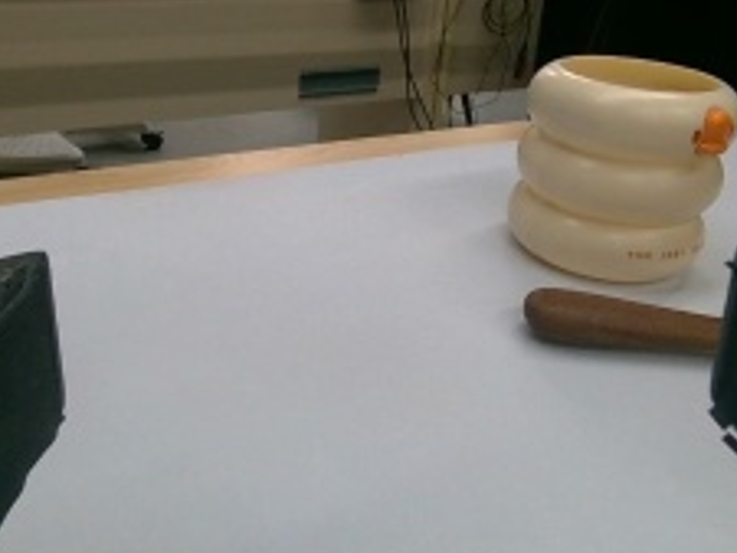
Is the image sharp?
No, the image is somewhat soft and grainy.
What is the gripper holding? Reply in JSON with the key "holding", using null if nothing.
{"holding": null}
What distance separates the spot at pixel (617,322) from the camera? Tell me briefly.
Roughly 31.1 cm.
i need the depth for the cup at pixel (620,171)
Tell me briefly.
34.2 cm.
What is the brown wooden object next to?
A cream ringed container
